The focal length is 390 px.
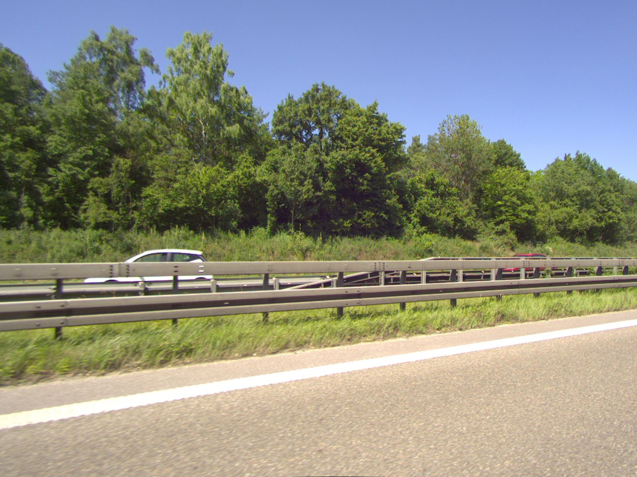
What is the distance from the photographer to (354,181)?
3513 cm

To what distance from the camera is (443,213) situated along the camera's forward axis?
1626 inches

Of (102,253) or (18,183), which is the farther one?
(18,183)

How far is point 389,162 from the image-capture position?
1563 inches

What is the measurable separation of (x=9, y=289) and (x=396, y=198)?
3725 cm

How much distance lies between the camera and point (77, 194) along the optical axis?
29.8 m

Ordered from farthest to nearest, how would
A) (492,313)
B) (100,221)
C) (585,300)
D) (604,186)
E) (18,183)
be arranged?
1. (604,186)
2. (100,221)
3. (18,183)
4. (585,300)
5. (492,313)

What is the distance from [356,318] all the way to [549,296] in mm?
4751

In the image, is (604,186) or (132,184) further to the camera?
(604,186)

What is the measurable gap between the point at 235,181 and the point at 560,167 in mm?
46271

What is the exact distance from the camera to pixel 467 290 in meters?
7.53

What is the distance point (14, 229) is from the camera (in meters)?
25.0

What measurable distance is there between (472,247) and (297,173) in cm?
2036

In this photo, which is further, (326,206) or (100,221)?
(326,206)

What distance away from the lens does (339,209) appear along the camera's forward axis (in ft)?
122

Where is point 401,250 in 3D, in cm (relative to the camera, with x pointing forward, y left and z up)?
(3602, -771, -105)

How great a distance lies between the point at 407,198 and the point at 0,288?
37.7 m

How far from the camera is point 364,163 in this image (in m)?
35.6

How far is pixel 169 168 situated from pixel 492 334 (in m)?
27.7

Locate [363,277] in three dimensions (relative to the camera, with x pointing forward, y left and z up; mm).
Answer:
(9707, -1122, -940)

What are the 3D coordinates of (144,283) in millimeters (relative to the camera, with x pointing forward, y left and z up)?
(7717, 3317, -824)

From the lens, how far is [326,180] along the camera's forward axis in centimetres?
3478

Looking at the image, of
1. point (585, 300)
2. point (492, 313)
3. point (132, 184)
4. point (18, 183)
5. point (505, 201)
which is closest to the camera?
point (492, 313)
